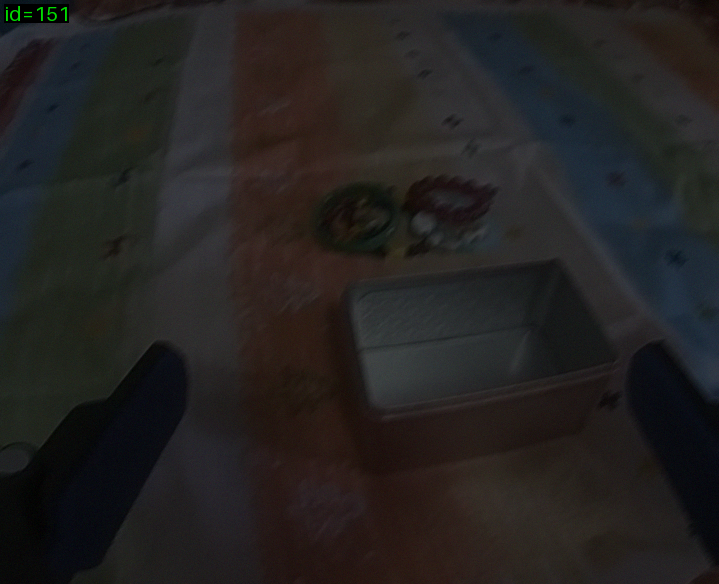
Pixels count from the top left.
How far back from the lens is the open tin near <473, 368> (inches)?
Around 13.7 in
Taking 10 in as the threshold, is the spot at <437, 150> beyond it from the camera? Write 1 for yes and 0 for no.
1
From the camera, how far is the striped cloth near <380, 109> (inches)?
Around 22.0 in
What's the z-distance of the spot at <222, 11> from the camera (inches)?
Around 28.4 in
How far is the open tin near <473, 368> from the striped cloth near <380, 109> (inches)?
Around 12.9 in
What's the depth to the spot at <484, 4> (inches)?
Around 31.7 in
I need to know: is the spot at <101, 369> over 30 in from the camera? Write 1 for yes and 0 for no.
0
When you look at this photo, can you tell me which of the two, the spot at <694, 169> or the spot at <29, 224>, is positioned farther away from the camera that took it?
The spot at <694, 169>
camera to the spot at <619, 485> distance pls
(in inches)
Around 11.1 in
